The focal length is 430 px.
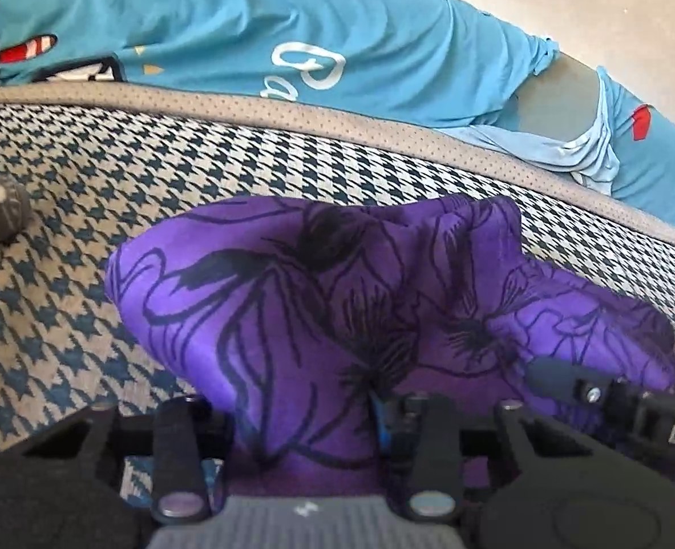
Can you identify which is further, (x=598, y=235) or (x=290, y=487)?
(x=598, y=235)

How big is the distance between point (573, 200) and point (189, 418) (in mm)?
518

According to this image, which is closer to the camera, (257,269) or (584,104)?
(257,269)

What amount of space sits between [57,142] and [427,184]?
32.9cm

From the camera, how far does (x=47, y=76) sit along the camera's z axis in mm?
332

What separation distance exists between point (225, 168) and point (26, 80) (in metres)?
0.266

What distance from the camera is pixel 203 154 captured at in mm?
327

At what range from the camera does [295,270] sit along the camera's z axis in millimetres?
131

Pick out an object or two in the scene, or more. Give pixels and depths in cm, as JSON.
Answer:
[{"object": "purple floral garment", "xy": [353, 308], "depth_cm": 15.0}, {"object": "houndstooth bed", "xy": [11, 366], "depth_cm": 15.9}]

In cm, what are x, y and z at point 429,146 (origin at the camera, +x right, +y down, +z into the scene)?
(9.7, -13.2, 42.4)

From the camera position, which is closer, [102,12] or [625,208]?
[102,12]

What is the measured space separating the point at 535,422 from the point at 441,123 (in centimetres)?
40.7

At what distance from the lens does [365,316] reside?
0.154 metres

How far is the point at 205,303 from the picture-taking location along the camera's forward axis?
0.113 meters

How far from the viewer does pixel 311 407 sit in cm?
9.9

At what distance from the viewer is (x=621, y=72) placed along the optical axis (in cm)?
50.6

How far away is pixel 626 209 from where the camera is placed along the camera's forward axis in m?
0.502

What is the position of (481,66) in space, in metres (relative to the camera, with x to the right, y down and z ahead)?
(0.164, -0.230, 0.416)
